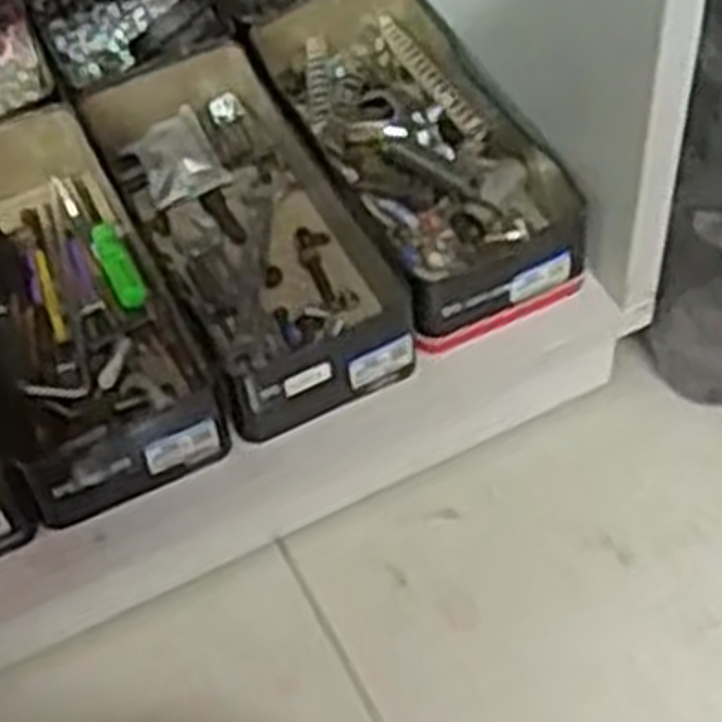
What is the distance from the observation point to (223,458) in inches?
23.89

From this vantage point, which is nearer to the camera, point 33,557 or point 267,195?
point 33,557

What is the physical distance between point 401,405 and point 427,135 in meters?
0.142

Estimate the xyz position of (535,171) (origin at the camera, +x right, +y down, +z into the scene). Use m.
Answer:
(0.083, -0.090, 0.669)

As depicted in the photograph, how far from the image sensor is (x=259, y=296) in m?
0.651

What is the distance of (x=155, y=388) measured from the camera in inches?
24.01

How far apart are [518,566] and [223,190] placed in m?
0.228

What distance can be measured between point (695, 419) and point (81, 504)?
303 mm

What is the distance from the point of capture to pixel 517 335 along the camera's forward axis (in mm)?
640

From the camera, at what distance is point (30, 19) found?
29.23 inches

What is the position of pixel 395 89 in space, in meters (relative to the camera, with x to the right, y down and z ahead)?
(0.018, -0.136, 0.707)

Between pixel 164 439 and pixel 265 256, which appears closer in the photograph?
pixel 164 439

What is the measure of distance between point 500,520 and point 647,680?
0.102 meters

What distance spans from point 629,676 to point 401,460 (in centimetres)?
14.1

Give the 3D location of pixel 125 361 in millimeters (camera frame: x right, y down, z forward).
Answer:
(-103, 0, 629)

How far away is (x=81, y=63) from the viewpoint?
0.748 metres

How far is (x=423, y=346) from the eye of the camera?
2.046 ft

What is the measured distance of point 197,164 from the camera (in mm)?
684

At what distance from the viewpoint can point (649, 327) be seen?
2.216ft

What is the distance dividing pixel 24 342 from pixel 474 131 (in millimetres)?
236
